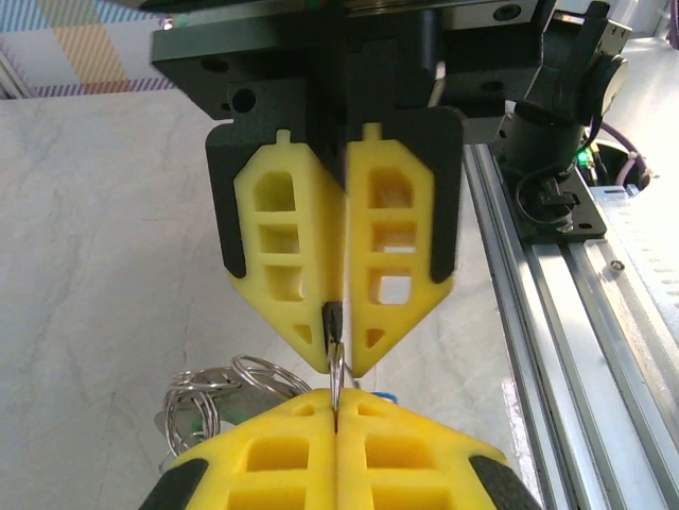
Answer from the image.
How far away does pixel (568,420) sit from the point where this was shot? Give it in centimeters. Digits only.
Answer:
25.5
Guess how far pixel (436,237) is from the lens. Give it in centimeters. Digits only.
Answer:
9.6
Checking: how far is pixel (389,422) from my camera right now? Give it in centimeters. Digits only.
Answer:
7.5
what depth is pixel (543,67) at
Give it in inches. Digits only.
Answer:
12.2
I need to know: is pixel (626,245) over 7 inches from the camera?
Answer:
Yes
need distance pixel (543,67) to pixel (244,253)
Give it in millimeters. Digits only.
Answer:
304
